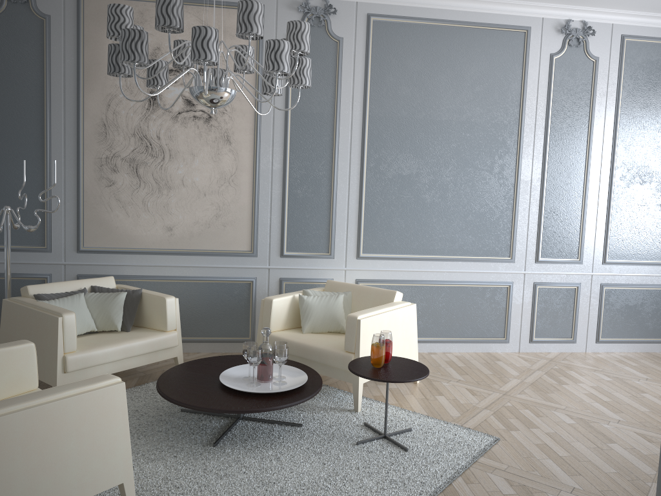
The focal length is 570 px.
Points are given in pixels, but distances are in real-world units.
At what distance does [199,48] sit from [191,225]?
2.06 meters

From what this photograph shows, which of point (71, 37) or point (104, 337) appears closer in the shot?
point (104, 337)

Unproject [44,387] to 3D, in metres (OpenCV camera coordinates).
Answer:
(-1.75, 0.91, 3.51)

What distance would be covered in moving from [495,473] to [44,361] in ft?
7.93

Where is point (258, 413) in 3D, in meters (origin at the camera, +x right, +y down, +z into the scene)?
(-0.40, 0.98, 3.21)

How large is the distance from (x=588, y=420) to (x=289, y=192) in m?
2.49

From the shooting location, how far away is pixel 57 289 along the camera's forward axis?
11.8 feet

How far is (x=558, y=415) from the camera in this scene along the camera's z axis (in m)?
3.38

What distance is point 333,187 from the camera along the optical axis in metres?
4.34

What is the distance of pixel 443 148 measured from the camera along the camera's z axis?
14.6 ft

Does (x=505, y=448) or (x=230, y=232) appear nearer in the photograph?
(x=505, y=448)

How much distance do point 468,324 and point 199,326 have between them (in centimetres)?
212

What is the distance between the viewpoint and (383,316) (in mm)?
3471

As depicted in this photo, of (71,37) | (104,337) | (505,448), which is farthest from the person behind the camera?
(71,37)

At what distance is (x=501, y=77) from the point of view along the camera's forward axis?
4.45m

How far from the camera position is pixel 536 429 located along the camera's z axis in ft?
10.4

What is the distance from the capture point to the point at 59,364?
3058mm

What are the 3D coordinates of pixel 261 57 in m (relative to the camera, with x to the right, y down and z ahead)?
(-0.51, -1.32, 4.18)

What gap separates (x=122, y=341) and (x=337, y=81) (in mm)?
2364

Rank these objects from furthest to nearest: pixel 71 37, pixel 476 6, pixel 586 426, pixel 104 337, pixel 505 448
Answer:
pixel 476 6, pixel 71 37, pixel 104 337, pixel 586 426, pixel 505 448

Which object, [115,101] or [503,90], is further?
[503,90]

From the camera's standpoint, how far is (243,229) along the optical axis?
4290 millimetres

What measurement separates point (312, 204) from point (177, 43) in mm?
1613
